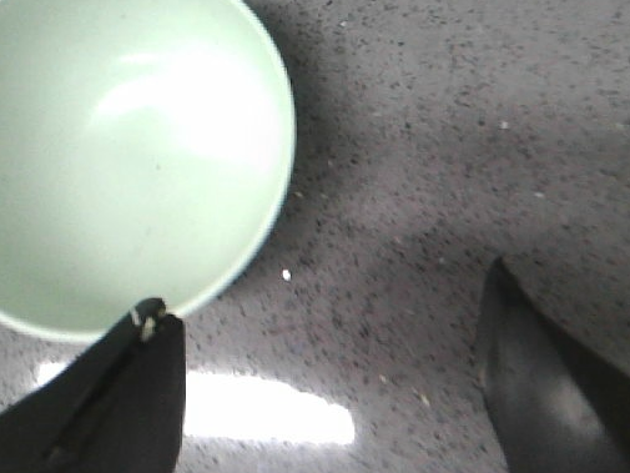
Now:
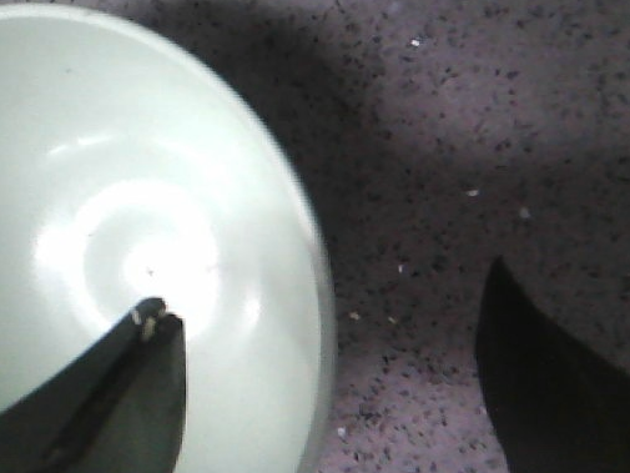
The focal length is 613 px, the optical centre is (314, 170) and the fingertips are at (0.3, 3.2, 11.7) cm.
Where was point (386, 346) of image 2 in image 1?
[319, 214]
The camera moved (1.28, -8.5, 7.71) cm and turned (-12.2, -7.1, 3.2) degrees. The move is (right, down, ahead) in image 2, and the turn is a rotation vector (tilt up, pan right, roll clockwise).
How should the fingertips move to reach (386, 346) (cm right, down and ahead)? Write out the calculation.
Match in image 1: (319, 214)
Lens distortion: small
With the camera's turn undone = (319, 214) rotated by (12.2, 7.1, -3.2) degrees = (395, 80)
Parallax in y = 80 - 346 = -266 px
Pixels from centre = 80 - 170 = -90 px
Depth = (focal length * move down - pixels from centre * move ahead) / parallax = (613 * (-8.5) - (-90) * 7.71) / (-266) = (-5210.5 - (-693.9)) / (-266) = -4516.6 / (-266) = 17.0 cm
Right of the camera = (x - centre x) * depth / focal length = (386 - 314) * 17.0 / 613 = 2.0 cm
Down from the camera = (y - centre y) * depth / focal length = (346 - 170) * 17.0 / 613 = 4.9 cm
Offset = (right, down, depth) - fingertips = (2.0, 4.9, 17.0) - (0.3, 3.2, 11.7) = (1.7, 1.7, 5.3) cm
Between the fingers? no
